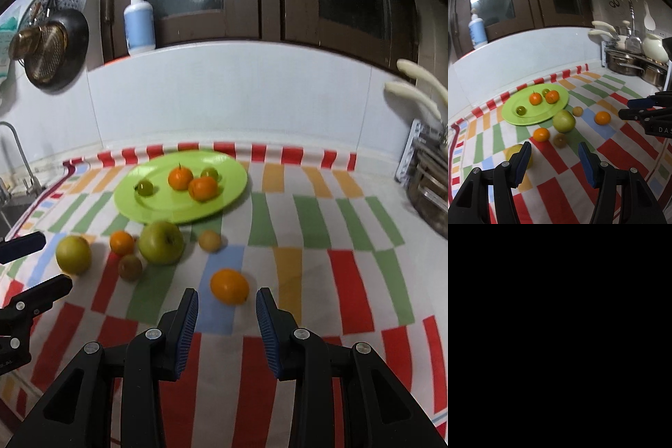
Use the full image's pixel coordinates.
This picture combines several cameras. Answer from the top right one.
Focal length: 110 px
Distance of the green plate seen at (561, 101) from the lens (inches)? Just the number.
11.8
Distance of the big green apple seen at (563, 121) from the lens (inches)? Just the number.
8.2
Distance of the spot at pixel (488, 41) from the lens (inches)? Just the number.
11.0
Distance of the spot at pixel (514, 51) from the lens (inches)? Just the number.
12.6
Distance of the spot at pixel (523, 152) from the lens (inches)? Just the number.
3.6
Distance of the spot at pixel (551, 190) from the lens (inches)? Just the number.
5.4
